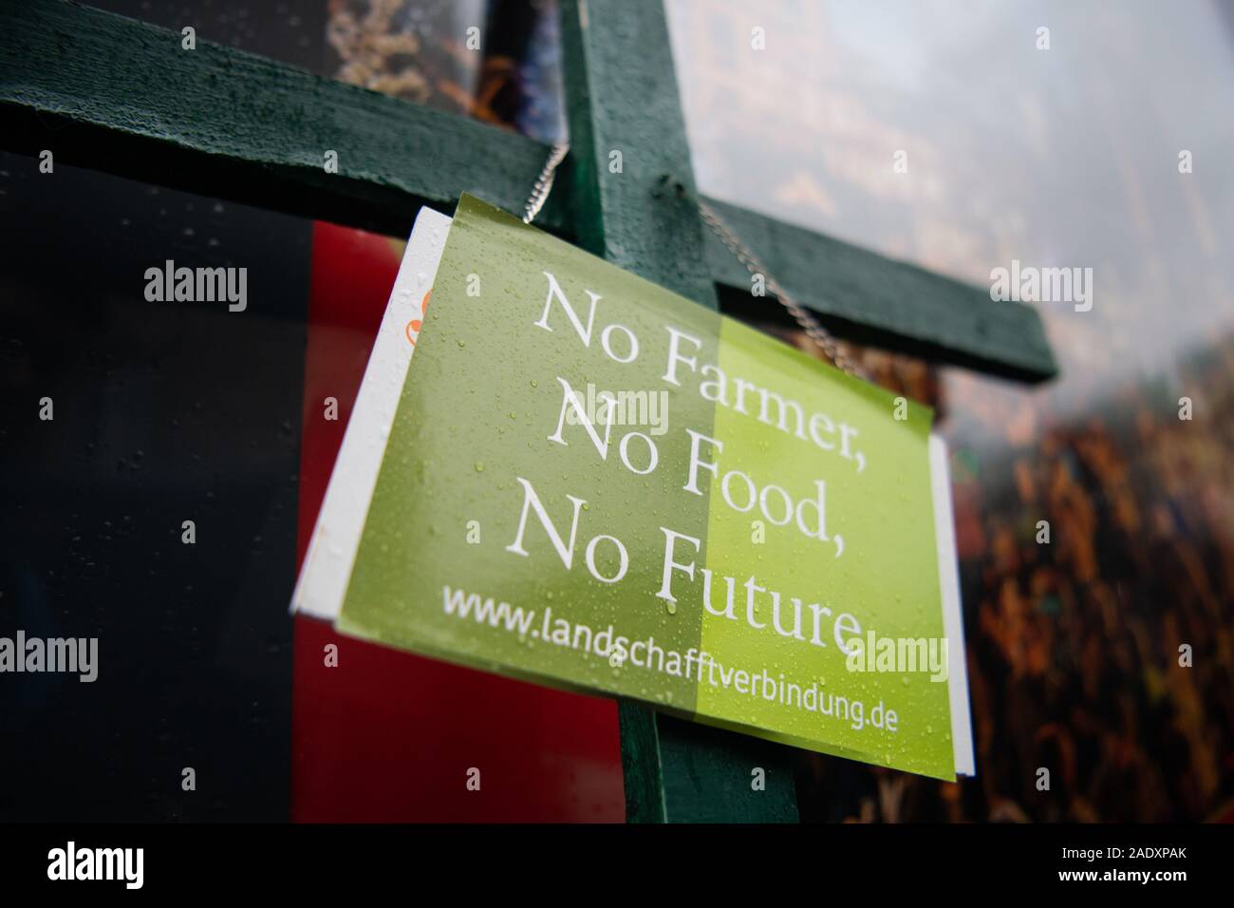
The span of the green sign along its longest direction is one hundred ninety-five millimetres.
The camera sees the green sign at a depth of two hundred eighty-one millimetres.
